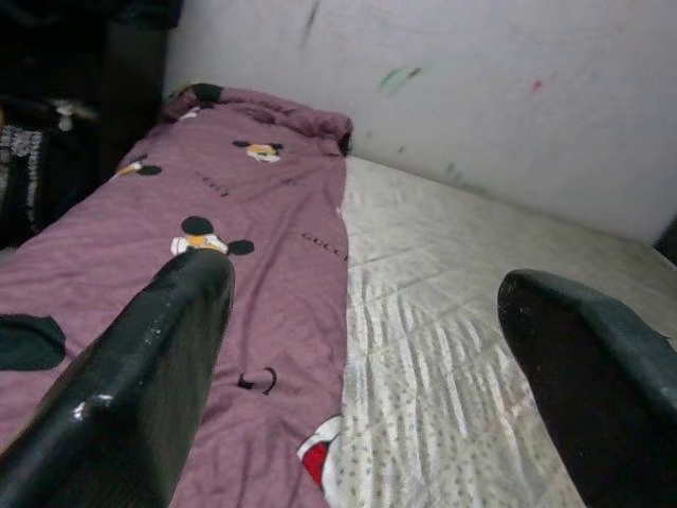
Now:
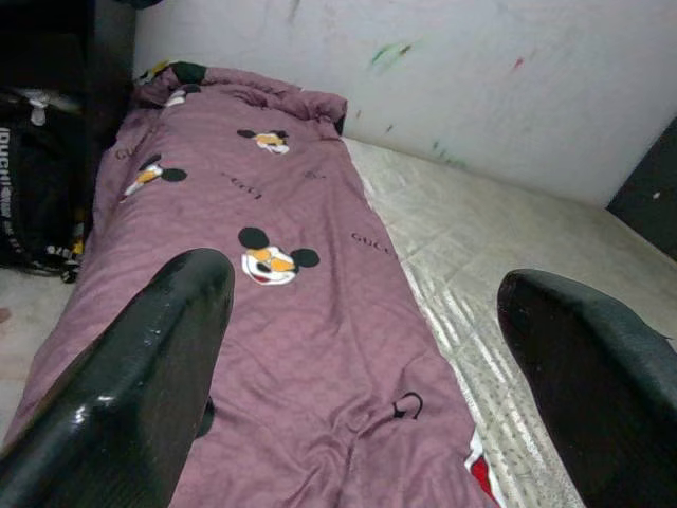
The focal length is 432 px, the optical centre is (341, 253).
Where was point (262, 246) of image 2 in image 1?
[202, 233]
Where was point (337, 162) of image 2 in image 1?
[326, 174]
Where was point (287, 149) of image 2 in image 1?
[276, 159]
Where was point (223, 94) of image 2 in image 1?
[234, 111]
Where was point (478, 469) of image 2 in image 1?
[315, 454]
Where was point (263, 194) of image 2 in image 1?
[231, 193]
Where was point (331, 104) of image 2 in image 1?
[334, 122]
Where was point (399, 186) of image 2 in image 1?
[392, 202]
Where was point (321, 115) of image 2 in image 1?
[325, 133]
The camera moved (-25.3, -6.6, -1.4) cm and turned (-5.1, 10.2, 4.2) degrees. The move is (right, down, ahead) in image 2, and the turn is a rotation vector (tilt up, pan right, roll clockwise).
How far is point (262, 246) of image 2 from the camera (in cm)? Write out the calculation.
Match in image 1: (202, 233)
Lens distortion: small
Without the rotation = (202, 233) rotated by (5.1, -10.2, -4.2) degrees = (107, 205)
Parallax in x = 107 − 262 = -155 px
Pixels from centre = 107 − 341 = -234 px
Depth = (focal length × move right − pixels from centre × move ahead) / parallax = (432 × (-25.3) − (-234) × (-1.4)) / (-155) = (-10929.6 − 327.6) / (-155) = -11257.2 / (-155) = 72.6 cm
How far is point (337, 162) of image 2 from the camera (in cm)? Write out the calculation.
Match in image 1: (326, 174)
Lens distortion: small
Without the rotation = (326, 174) rotated by (5.1, -10.2, -4.2) degrees = (239, 135)
Parallax in x = 239 − 337 = -98 px
Pixels from centre = 239 − 341 = -102 px
Depth = (focal length × move right − pixels from centre × move ahead) / parallax = (432 × (-25.3) − (-102) × (-1.4)) / (-98) = (-10929.6 − 142.8) / (-98) = -11072.4 / (-98) = 113.0 cm
